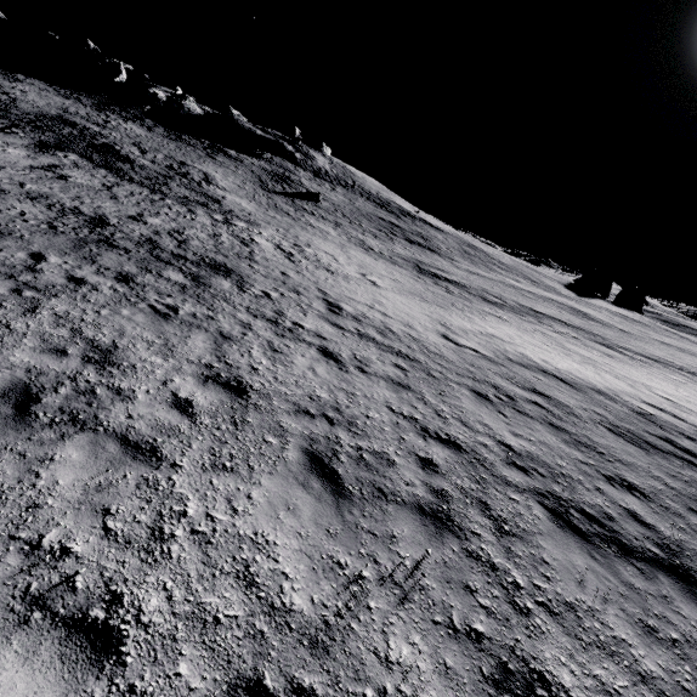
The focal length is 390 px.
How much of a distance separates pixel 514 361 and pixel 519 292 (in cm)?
2787

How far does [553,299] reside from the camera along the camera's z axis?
44.2 m

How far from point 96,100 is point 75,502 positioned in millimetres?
61790

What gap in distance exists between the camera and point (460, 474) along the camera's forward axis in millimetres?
6602

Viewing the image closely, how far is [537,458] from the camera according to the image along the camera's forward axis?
25.8 ft

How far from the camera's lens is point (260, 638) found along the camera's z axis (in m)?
3.48

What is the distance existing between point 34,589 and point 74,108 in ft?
169

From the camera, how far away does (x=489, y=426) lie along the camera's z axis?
28.1 feet

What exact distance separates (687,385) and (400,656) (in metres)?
24.9

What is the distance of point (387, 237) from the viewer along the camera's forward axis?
42428 millimetres

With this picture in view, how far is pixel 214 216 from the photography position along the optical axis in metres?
23.4

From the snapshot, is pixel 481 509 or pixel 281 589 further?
pixel 481 509

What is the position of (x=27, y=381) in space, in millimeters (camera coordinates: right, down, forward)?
(-4472, 463, 5599)

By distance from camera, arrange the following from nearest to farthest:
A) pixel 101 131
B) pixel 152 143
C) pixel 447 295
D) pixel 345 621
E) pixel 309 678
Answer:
pixel 309 678 < pixel 345 621 < pixel 447 295 < pixel 101 131 < pixel 152 143

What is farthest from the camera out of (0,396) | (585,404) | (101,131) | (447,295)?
(101,131)

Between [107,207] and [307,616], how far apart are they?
19.8 metres

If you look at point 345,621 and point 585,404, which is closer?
point 345,621

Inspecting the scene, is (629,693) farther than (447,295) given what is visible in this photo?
No

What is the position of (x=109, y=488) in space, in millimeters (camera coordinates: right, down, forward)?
(-2607, 1536, 4384)

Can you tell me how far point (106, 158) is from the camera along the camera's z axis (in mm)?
28718

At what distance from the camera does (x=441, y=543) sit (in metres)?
5.10

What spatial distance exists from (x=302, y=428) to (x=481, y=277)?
37742mm

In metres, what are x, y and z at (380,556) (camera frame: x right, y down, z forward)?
(0.39, 2.48, 4.65)
